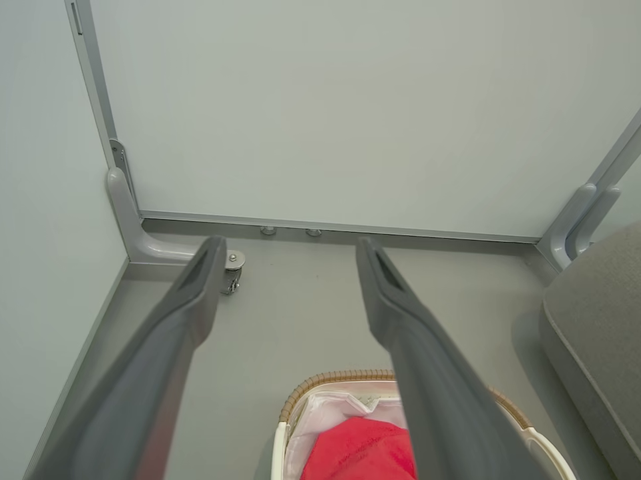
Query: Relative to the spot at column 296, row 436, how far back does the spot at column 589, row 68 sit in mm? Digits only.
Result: 181
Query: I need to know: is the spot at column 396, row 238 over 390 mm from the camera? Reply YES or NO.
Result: YES.
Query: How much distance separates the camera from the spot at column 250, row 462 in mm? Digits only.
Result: 436
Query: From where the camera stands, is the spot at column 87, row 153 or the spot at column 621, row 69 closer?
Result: spot at column 87, row 153
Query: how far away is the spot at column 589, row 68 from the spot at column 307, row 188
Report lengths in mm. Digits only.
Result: 513
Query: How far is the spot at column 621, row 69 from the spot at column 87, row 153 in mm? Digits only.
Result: 850
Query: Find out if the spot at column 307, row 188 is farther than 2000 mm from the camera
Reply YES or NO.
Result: NO.
